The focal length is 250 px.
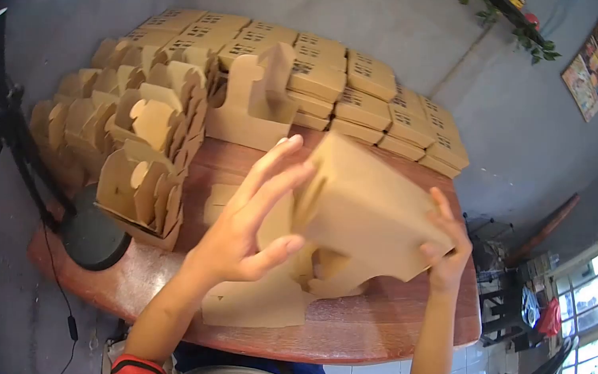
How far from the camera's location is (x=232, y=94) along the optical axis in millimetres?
415

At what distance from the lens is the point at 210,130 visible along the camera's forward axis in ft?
1.630

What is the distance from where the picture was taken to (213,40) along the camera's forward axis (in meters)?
0.493

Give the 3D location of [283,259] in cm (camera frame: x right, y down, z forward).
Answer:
(-1.4, 6.1, 20.0)

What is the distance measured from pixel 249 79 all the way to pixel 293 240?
31.4cm

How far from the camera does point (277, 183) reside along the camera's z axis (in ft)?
0.672

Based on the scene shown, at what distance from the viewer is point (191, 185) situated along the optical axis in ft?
1.533

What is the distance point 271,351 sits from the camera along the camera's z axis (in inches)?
12.81

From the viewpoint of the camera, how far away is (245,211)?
8.10 inches

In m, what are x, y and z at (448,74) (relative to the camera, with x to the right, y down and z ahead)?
(0.498, -0.384, 0.645)

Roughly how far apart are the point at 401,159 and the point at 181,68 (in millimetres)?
615

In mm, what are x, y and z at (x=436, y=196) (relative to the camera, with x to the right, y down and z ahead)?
(182, 13, 287)

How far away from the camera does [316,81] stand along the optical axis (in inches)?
19.93

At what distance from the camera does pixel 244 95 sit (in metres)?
0.421

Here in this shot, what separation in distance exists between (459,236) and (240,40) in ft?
2.032

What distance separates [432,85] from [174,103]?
0.775 m

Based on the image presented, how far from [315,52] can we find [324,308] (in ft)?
1.959
